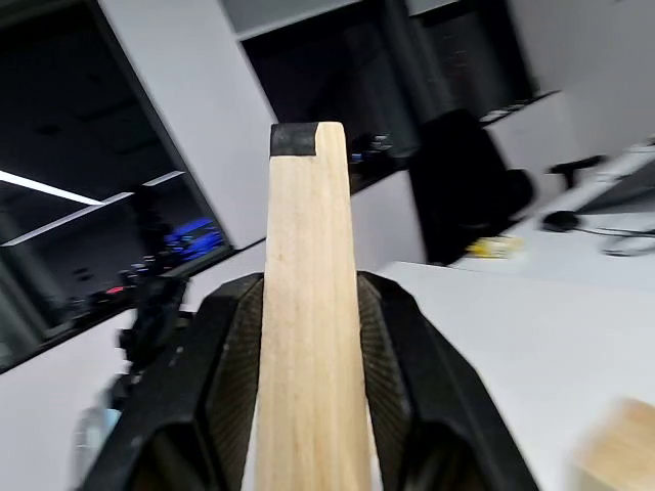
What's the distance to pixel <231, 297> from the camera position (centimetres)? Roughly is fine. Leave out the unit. 8
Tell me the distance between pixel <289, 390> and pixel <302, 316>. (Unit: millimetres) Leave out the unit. 19
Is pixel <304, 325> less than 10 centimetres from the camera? yes
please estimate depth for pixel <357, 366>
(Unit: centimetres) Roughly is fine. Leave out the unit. 8
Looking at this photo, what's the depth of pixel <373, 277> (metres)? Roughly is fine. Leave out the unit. 0.09
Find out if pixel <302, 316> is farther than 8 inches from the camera no
